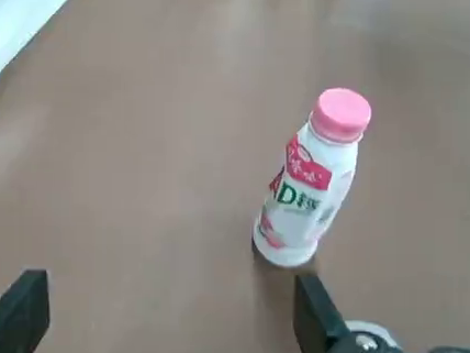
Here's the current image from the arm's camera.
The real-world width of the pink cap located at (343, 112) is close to 4 centimeters.
